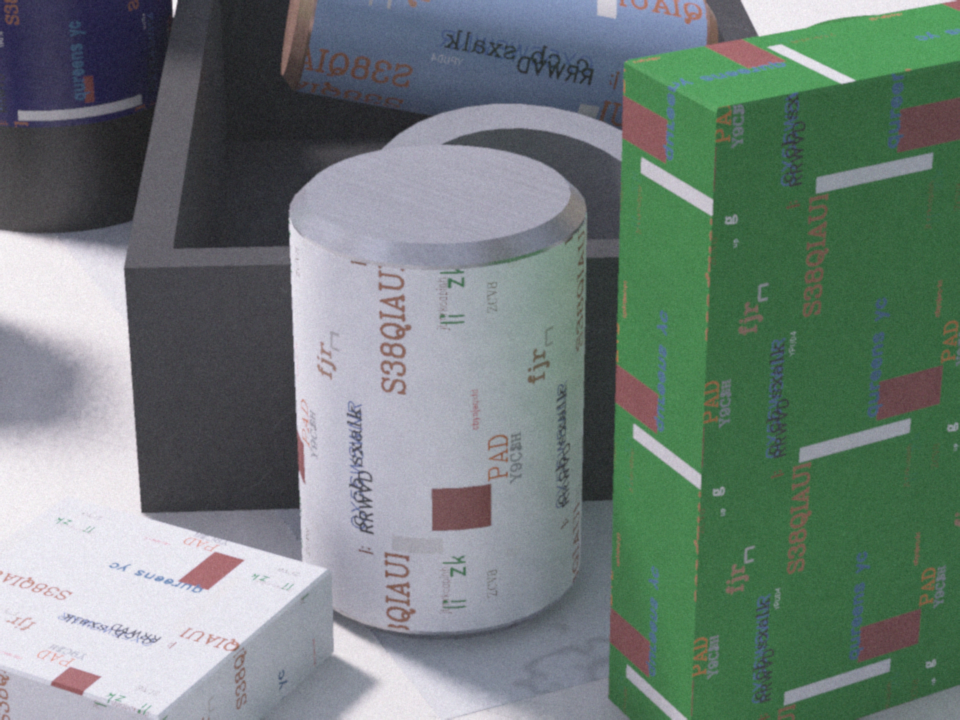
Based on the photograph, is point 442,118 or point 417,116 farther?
point 417,116

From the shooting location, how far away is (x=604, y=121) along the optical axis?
776 millimetres

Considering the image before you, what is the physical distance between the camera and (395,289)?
57.7cm

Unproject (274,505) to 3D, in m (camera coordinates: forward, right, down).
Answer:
(0.684, -0.058, 0.041)

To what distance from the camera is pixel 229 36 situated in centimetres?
92.3

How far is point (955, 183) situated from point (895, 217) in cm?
1.7

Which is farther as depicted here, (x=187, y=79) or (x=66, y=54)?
(x=66, y=54)

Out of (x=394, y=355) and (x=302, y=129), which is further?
(x=302, y=129)

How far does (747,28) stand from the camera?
83.5cm

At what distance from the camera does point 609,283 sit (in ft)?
2.165

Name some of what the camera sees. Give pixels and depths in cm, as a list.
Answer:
- can [484, 50]: 76.0 cm

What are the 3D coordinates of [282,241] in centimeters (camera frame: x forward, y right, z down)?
(85.1, -6.9, -4.1)

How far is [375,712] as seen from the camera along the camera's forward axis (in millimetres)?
594

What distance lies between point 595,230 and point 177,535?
19.7cm

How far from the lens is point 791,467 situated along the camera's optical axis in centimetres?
54.7

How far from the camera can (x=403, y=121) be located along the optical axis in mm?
942

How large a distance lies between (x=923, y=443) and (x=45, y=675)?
21.0cm

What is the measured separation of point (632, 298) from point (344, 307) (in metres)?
0.078
